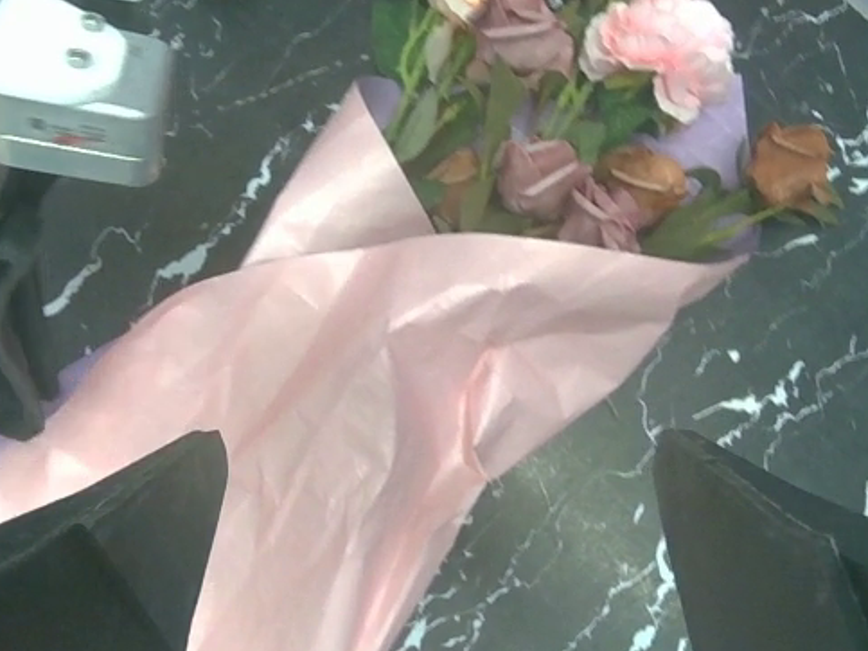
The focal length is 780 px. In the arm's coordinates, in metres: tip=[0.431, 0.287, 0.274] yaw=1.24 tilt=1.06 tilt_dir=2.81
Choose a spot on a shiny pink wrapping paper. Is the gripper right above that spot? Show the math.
Shiny pink wrapping paper: pixel (398, 351)
Where the gripper would land: (442, 471)
Offset right in the picture ~ -0.017 m
Offset up in the picture ~ 0.047 m
Picture right, in the arm's axes = (cos(yaw), sin(yaw)) = (cos(1.24), sin(1.24)) = (0.325, 0.946)
Picture up, in the arm's axes = (-sin(yaw), cos(yaw)) = (-0.946, 0.325)
Move = offset right * picture right + offset up * picture up = -0.017 * (0.325, 0.946) + 0.047 * (-0.946, 0.325) = (-0.050, -0.001) m
New position = tip + move = (0.431, 0.287) + (-0.050, -0.001) = (0.381, 0.286) m
Length of the move = sqrt((-0.050)**2 + (-0.001)**2) = 0.050 m
Lined up (within 0.02 m)? 0.050 >= 0.02, so no
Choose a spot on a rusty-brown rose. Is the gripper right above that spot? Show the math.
Rusty-brown rose: pixel (793, 150)
Where the gripper would land: (442, 471)
Offset right in the picture ~ 0.170 m
Offset up in the picture ~ 0.149 m
Picture right, in the arm's axes = (cos(yaw), sin(yaw)) = (cos(1.24), sin(1.24)) = (0.325, 0.946)
Picture up, in the arm's axes = (-sin(yaw), cos(yaw)) = (-0.946, 0.325)
Move = offset right * picture right + offset up * picture up = 0.170 * (0.325, 0.946) + 0.149 * (-0.946, 0.325) = (-0.086, 0.209) m
New position = tip + move = (0.431, 0.287) + (-0.086, 0.209) = (0.345, 0.496) m
Length of the move = sqrt((-0.086)**2 + 0.209**2) = 0.226 m
Lined up (within 0.02 m)? 0.226 >= 0.02, so no
